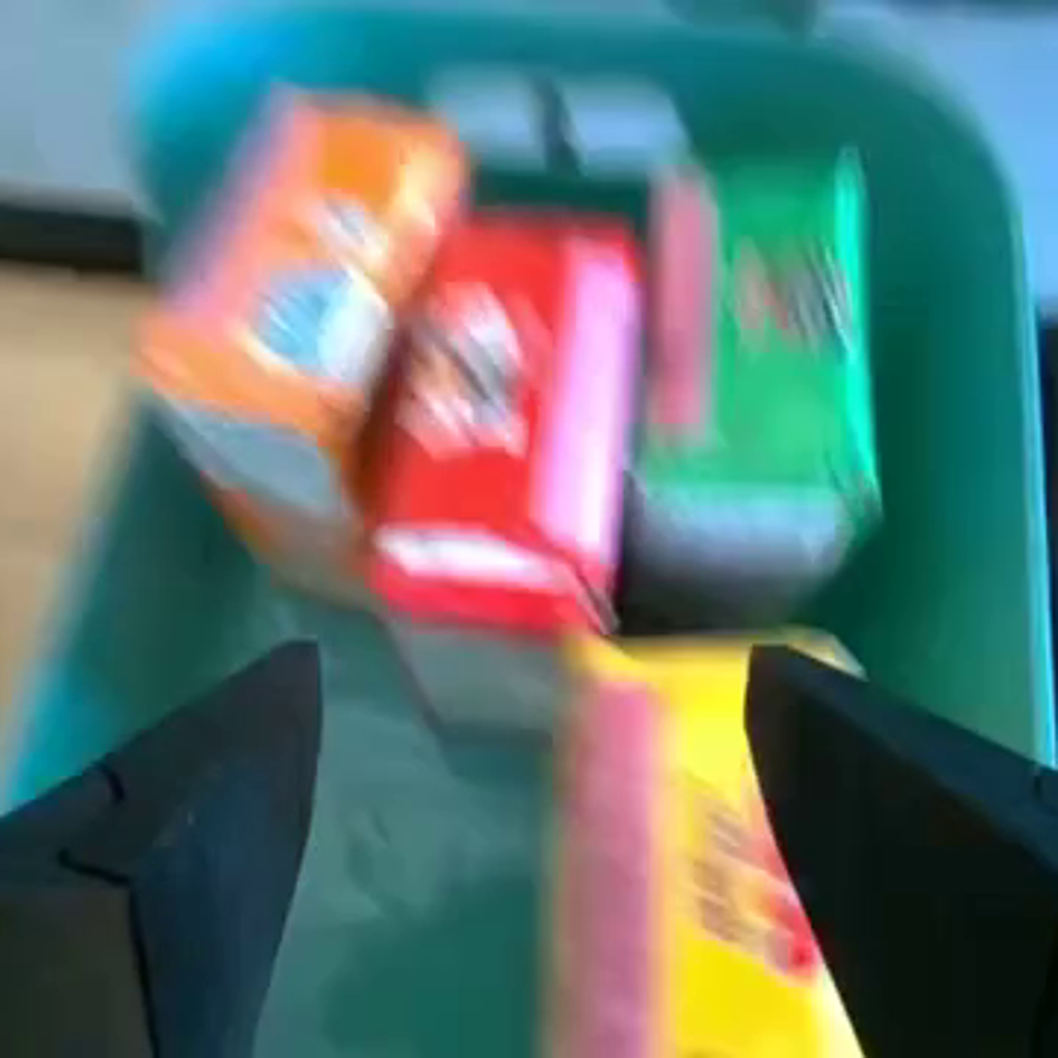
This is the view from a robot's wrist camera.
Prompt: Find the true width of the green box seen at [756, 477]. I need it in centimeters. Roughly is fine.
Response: 4 cm

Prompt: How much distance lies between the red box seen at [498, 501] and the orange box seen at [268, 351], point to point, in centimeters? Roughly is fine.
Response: 5 cm

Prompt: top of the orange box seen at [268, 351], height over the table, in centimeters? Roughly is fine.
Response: 13 cm

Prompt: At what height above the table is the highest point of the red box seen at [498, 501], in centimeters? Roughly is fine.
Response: 13 cm

